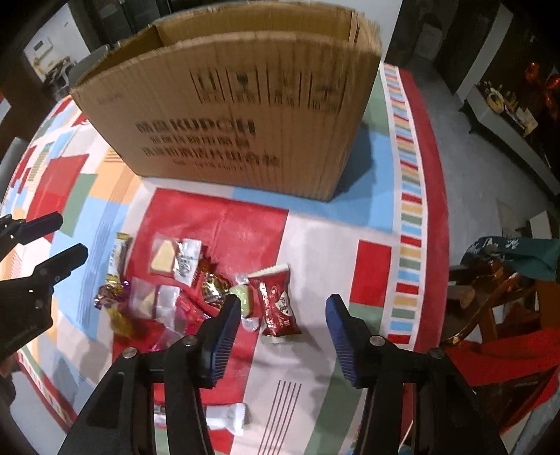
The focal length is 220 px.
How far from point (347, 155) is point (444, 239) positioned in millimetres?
158

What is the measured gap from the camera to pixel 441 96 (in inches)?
53.91

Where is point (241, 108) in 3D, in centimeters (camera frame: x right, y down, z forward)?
(-2.5, -7.8, 10.8)

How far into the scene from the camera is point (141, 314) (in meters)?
0.170

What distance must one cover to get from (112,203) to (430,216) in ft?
1.281

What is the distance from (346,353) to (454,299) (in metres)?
0.318

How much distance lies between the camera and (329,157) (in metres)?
0.138

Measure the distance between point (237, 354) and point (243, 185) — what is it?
0.522 feet

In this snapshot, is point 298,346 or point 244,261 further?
point 244,261

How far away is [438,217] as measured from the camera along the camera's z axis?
200mm

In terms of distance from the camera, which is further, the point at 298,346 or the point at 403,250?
the point at 403,250

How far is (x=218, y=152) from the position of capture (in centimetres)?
15.5

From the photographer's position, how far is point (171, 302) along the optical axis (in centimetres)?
17.7

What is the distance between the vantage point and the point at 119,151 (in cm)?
16.3

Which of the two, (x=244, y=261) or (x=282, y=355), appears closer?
(x=282, y=355)

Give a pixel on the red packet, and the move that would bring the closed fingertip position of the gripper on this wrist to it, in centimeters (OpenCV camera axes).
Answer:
(279, 300), offset (-0.4, 1.0, 3.7)

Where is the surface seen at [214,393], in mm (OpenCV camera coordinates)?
(-65, 143, 158)

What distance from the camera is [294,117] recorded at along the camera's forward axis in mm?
109
